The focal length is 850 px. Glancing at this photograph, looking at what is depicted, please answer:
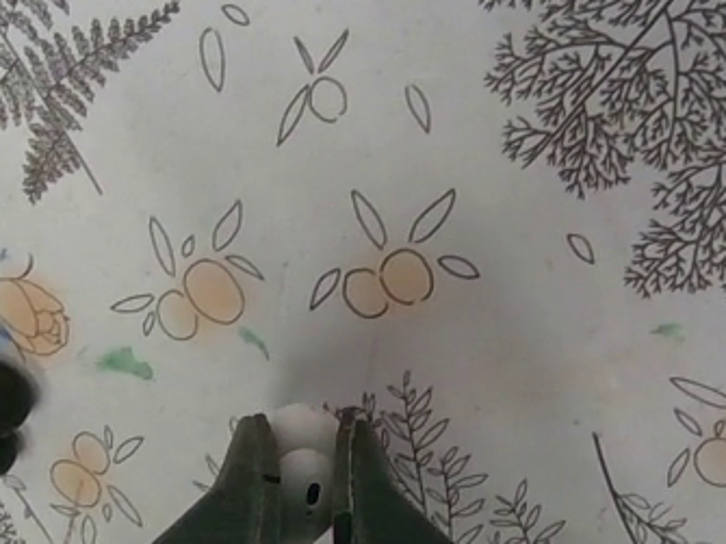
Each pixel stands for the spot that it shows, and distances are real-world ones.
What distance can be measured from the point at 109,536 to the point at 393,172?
106 millimetres

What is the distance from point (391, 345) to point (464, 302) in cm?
1.6

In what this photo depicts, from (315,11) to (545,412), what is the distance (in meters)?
0.074

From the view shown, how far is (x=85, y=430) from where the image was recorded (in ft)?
0.574

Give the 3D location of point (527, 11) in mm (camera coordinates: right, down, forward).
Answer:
(23, -37, 125)

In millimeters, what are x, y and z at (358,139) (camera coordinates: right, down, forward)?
(-1, -21, 138)

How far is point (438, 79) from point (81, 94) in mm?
65

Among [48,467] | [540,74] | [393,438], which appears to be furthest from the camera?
[48,467]

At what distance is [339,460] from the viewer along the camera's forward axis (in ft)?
0.450

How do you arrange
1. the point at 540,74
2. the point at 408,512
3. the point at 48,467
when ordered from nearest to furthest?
the point at 408,512 → the point at 540,74 → the point at 48,467

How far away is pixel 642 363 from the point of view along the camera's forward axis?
0.135 meters

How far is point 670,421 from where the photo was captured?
5.37 inches

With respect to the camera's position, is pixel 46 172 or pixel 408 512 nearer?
pixel 408 512

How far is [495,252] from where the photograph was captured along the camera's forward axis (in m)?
0.137

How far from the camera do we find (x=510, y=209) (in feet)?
0.440

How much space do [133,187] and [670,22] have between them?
92 mm

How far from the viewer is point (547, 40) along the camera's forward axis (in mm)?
125

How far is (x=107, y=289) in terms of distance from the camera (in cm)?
16.2

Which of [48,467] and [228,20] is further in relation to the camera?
[48,467]

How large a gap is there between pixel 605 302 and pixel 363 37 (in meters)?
0.055

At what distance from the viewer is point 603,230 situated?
5.16 inches

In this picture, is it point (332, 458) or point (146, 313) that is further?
point (146, 313)

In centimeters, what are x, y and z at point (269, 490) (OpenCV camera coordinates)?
(-1.2, 2.9, 11.1)
